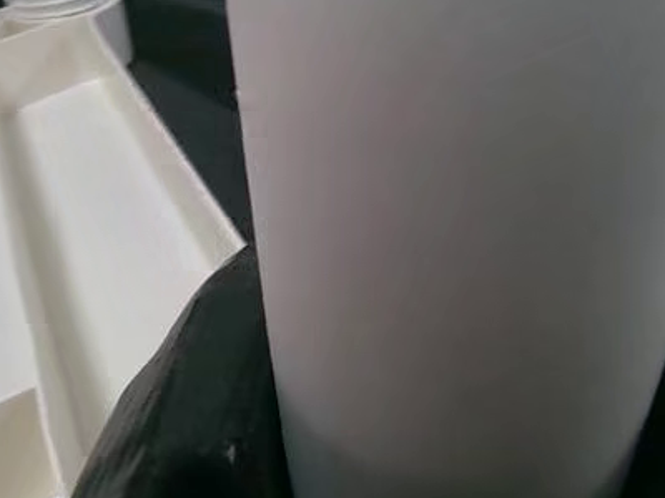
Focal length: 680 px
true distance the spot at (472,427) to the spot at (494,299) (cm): 1
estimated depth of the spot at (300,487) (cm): 7
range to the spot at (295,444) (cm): 6
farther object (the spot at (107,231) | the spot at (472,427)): spot at (107,231)
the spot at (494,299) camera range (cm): 5
